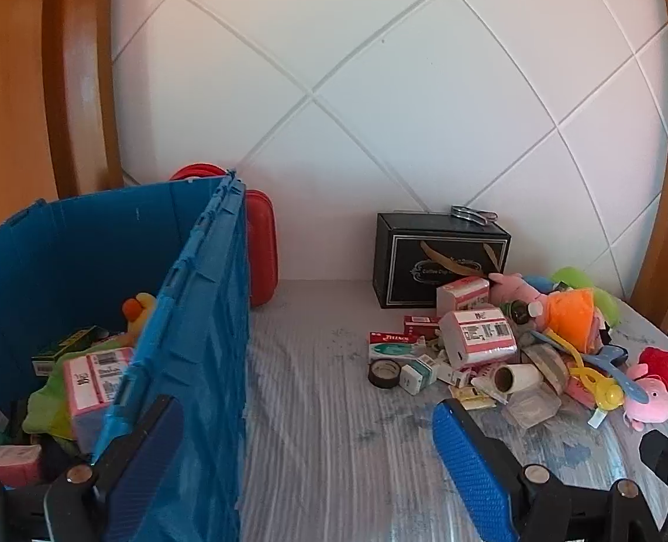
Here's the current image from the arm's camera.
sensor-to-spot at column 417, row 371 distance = 52.8 centimetres
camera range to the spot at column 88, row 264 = 56.3 centimetres
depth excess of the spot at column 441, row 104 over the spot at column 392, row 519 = 35.5 centimetres
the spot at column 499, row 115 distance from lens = 70.2 centimetres
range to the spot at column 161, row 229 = 57.6 centimetres
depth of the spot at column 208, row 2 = 56.6 centimetres
